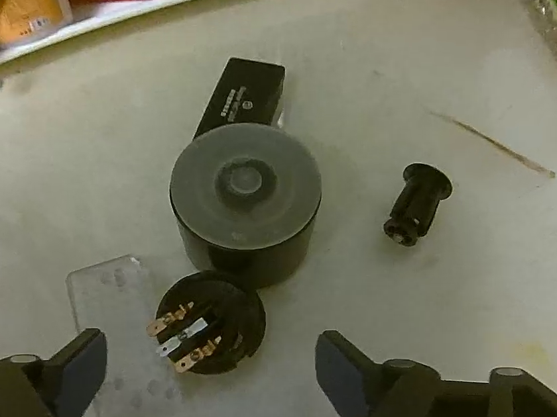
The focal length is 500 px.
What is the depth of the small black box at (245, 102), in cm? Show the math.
Real size ≈ 3.4 cm
Edge pixels: (212, 95), (277, 109)
Size in the image = √((277 − 212)² + (109 − 95)²) = 66 px
Distance from the camera = focal length × real size ÷ size in the image = 500 × 3.4 ÷ 66 = 25.8 cm
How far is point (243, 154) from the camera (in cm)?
19.5
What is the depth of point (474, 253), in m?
0.208
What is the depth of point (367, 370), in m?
0.096
